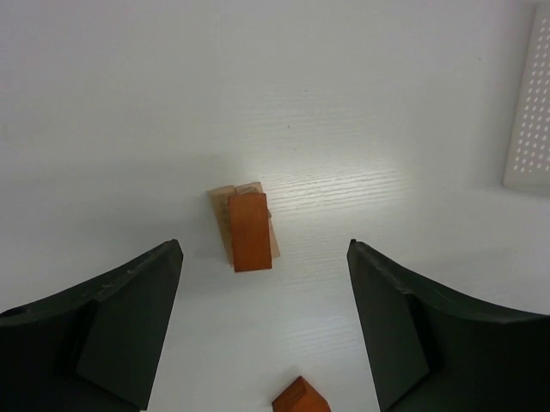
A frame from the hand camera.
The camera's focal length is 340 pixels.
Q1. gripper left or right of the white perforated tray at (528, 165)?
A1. left

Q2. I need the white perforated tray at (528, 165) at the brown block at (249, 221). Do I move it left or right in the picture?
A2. left

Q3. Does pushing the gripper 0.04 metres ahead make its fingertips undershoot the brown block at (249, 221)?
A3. Yes

